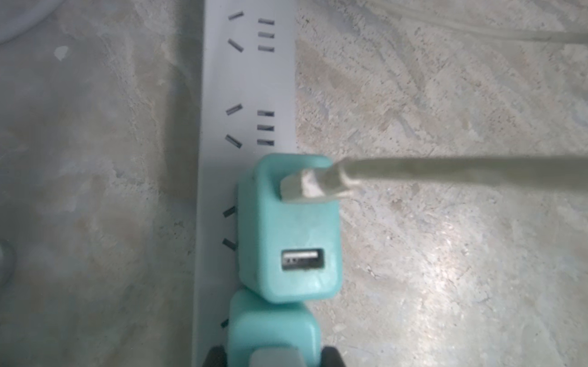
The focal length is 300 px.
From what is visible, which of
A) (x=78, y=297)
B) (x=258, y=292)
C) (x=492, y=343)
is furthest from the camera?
(x=492, y=343)

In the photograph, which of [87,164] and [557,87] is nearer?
[87,164]

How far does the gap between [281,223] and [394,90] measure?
113mm

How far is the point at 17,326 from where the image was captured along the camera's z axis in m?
0.125

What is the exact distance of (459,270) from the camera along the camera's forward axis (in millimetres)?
156

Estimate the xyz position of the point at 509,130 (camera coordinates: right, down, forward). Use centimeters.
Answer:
(11.0, -2.6, 16.7)

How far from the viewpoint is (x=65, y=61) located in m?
0.138

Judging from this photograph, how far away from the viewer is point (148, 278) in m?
0.135

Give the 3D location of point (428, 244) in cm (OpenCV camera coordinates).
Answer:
(6.5, 2.8, 15.5)

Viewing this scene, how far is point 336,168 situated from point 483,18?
158mm

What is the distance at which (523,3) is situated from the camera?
17.3 centimetres

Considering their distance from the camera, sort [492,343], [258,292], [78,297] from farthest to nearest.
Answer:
[492,343] > [78,297] > [258,292]

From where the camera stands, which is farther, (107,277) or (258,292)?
(107,277)

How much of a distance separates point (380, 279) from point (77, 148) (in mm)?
155

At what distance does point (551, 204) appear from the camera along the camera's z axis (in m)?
0.166

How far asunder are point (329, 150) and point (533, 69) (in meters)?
0.117

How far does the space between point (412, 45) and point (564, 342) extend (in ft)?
0.516

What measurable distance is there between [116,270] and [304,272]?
10.3cm

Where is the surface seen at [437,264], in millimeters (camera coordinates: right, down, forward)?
(69, 37, 155)

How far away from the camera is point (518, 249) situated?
16.1 centimetres

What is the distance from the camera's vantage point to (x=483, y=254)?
0.159 m

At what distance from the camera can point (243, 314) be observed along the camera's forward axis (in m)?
0.075

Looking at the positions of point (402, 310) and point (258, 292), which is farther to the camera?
point (402, 310)
